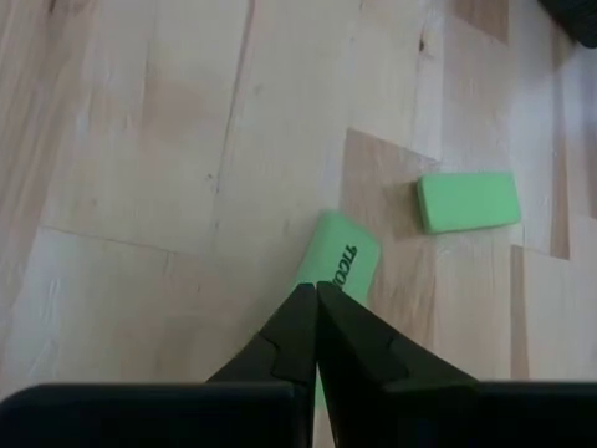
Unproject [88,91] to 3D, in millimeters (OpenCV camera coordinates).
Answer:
(-58, -37, 108)

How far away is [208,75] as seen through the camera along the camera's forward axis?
0.126 metres

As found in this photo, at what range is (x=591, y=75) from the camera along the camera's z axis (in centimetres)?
24.4

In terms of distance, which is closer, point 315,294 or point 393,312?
point 315,294

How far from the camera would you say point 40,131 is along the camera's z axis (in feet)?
0.331

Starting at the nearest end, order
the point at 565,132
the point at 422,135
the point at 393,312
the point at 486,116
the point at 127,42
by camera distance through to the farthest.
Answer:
1. the point at 127,42
2. the point at 393,312
3. the point at 422,135
4. the point at 486,116
5. the point at 565,132

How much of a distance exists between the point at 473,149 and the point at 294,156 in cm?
9.1

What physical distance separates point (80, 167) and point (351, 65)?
0.340 feet

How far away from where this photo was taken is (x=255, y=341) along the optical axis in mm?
71

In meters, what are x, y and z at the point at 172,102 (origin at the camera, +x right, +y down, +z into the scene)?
(-0.038, -0.036, 0.119)

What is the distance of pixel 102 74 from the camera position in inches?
4.35

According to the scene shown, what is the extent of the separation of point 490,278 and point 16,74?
0.593ft

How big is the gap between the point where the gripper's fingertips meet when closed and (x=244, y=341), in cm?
2.7

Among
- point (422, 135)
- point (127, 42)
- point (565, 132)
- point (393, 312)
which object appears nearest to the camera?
point (127, 42)

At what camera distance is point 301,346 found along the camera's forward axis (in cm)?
6.9

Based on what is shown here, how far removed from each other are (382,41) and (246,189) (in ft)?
0.294

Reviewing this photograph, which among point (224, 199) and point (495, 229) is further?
point (495, 229)

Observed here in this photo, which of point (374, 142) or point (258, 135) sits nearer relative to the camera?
point (258, 135)

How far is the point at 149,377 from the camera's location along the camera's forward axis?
0.104 meters

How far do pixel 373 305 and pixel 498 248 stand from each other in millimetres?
73

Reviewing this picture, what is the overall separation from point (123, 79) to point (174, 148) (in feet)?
0.079

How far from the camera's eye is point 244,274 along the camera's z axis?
121 millimetres

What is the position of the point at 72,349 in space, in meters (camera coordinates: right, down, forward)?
(-0.056, 0.031, 0.097)

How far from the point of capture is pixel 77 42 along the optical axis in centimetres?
10.9

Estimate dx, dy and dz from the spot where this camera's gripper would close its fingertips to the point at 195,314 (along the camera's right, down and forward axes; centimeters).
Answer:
(-3.4, 0.5, 0.3)

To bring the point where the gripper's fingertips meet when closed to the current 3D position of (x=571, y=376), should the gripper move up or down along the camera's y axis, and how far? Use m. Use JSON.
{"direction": "down", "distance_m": 0.050}

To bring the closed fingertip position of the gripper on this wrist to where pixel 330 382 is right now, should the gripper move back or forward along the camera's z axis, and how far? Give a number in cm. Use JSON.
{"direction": "back", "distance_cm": 2.5}
